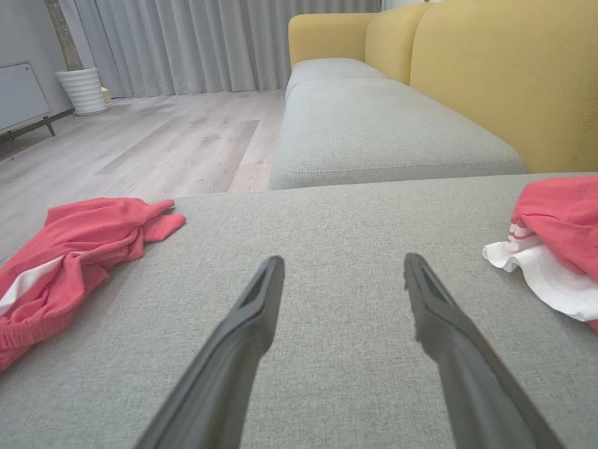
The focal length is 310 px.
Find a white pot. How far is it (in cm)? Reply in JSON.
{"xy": [80, 82], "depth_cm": 254.3}
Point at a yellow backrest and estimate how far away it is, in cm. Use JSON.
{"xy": [589, 78], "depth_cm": 54.2}
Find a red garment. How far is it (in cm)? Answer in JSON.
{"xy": [19, 307], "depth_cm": 21.9}
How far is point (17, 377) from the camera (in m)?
0.21
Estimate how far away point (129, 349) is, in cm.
22.3
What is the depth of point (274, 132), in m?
2.02
